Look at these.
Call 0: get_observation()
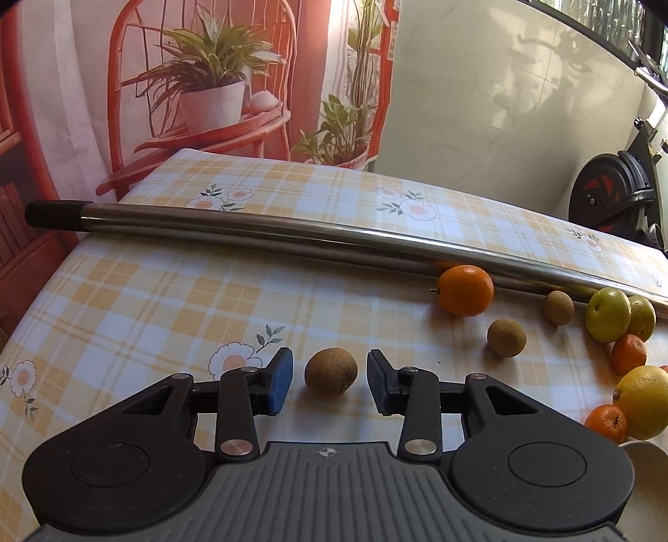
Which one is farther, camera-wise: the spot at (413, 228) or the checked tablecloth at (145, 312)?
spot at (413, 228)

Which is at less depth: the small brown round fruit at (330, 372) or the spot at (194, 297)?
small brown round fruit at (330, 372)

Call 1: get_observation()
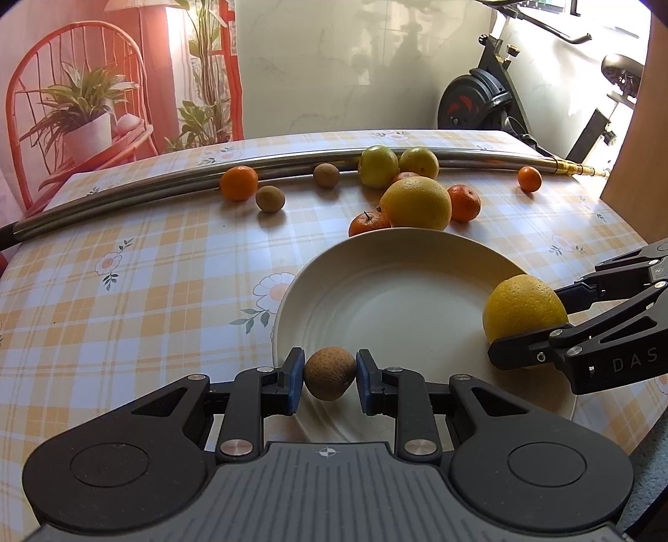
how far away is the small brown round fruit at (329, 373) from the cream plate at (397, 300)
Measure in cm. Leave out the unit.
9.9

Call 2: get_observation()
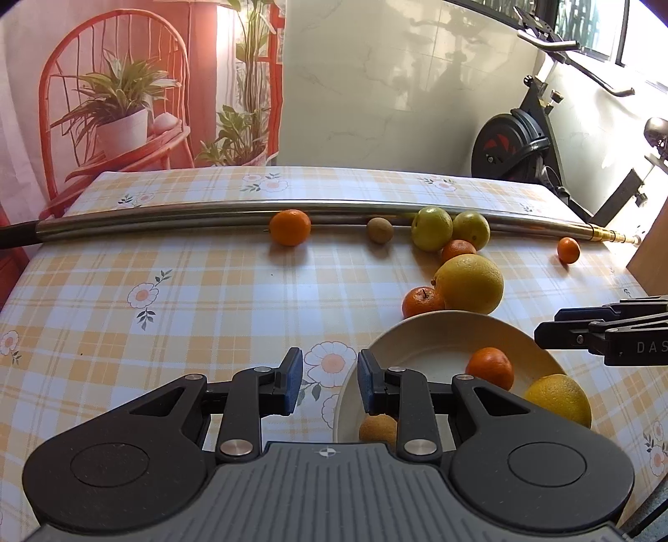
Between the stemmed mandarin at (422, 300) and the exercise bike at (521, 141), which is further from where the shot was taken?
exercise bike

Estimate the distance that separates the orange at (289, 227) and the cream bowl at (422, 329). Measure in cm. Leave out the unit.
15.3

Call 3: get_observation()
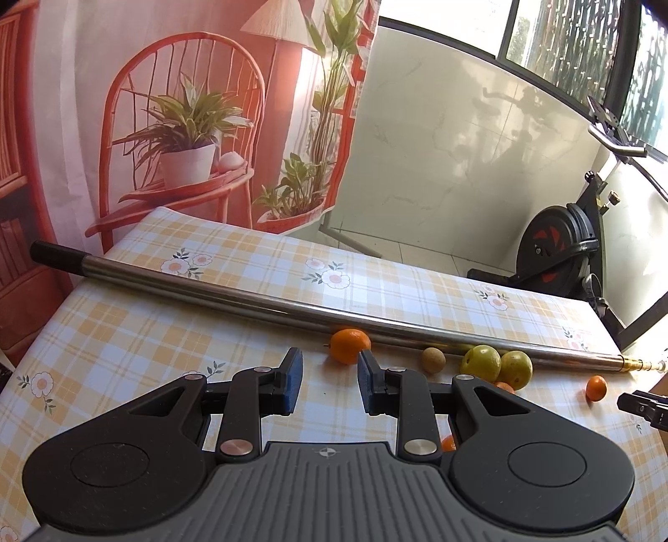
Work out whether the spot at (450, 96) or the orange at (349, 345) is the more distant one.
spot at (450, 96)

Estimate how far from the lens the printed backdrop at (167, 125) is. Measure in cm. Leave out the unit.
48.5

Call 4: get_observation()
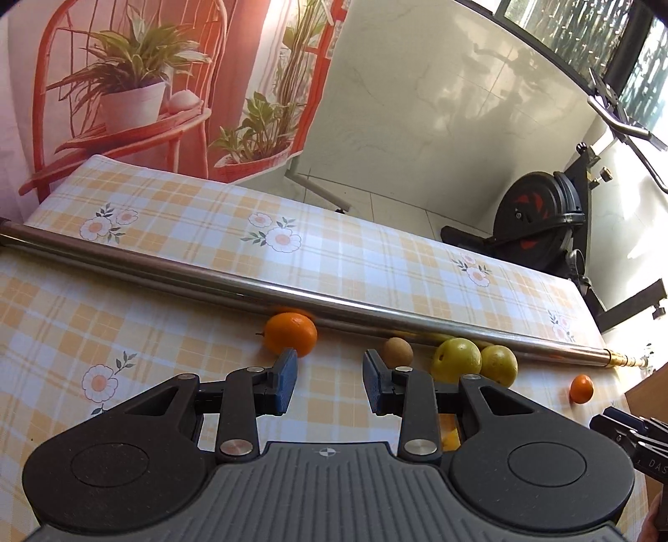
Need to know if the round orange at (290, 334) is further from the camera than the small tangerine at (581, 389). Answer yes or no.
No.

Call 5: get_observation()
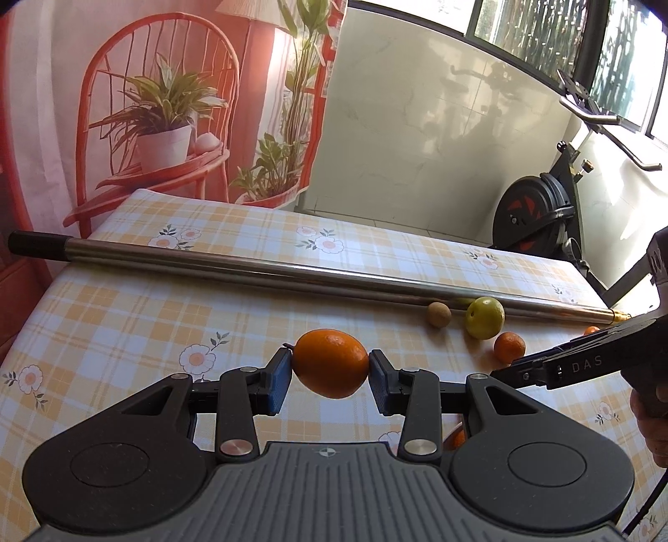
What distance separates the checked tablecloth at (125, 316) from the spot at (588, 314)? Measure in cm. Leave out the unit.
62.7

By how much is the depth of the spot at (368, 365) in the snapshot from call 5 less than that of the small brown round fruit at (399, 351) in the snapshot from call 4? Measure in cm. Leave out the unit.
11.5

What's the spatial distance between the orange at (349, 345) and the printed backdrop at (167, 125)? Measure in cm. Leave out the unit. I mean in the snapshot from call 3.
52.1

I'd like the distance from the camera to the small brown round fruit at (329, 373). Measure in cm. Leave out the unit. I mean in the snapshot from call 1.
13.6

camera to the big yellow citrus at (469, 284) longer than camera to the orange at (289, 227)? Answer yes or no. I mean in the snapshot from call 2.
No.

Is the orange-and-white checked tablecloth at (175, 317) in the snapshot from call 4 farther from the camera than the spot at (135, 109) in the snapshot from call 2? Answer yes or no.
No.

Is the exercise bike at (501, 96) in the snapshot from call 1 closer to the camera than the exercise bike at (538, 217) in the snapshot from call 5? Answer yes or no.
Yes.

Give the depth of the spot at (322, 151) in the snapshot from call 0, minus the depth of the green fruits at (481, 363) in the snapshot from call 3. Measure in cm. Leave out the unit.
53.4

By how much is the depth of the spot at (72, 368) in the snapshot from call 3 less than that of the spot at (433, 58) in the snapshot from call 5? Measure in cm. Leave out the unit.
80.4

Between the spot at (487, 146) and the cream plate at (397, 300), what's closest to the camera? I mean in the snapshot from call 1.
cream plate at (397, 300)

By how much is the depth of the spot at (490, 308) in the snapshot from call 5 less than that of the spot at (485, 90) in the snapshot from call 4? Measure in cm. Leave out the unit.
71.0

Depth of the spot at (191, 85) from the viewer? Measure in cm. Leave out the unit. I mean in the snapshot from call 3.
47.5

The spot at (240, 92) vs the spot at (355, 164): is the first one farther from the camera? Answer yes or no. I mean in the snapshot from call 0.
No.

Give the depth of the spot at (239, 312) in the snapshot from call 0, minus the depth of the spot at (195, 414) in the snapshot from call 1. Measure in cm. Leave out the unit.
12.1

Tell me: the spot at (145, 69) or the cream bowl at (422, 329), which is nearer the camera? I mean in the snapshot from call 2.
cream bowl at (422, 329)

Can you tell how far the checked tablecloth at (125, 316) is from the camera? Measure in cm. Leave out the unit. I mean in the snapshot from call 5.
24.9

